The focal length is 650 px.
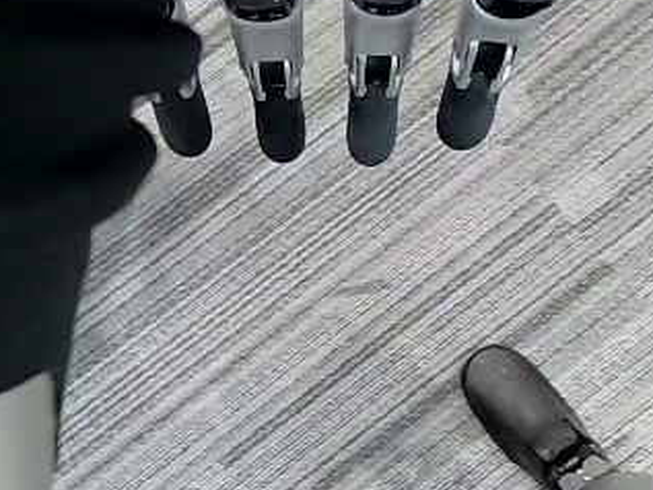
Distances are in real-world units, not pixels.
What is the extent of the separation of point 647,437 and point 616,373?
0.06m

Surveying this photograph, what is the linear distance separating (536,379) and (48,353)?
20.23 inches

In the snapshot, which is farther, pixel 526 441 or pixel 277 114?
pixel 526 441

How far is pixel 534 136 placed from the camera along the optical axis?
60.3 centimetres

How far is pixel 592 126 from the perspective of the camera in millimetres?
603

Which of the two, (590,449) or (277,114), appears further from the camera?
(590,449)

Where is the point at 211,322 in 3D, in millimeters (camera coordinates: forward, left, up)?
(579, 105, -70)

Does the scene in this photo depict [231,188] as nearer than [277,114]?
No

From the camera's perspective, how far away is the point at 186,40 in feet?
0.23

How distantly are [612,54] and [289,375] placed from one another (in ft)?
1.37

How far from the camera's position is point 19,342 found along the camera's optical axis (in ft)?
0.22

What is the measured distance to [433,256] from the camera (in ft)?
1.91

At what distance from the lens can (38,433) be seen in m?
0.07

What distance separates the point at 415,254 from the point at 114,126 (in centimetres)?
52.9

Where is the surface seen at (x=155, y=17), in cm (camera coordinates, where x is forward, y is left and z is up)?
(6.4, 1.6, 2.2)

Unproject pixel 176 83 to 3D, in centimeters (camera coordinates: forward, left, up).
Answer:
(7.2, 1.6, 1.7)

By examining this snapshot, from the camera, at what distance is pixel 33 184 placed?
5.7 centimetres

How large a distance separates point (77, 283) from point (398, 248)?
52.0 cm

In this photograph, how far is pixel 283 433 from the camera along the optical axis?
55.6cm

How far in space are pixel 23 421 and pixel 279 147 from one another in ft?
0.41

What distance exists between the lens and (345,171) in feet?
1.98
